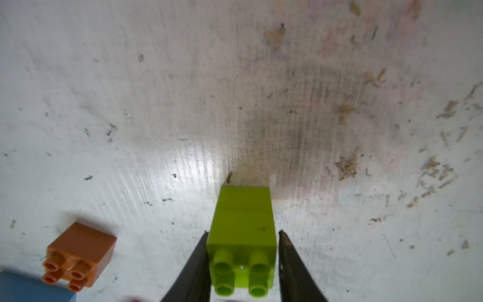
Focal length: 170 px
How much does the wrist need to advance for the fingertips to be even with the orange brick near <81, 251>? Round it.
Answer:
1 centimeter
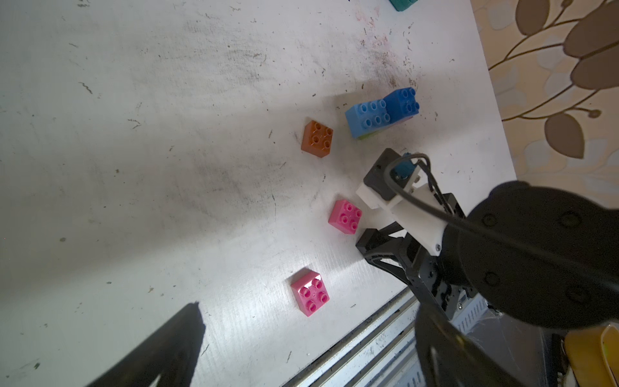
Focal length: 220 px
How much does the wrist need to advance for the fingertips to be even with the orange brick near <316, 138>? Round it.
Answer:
20 centimeters
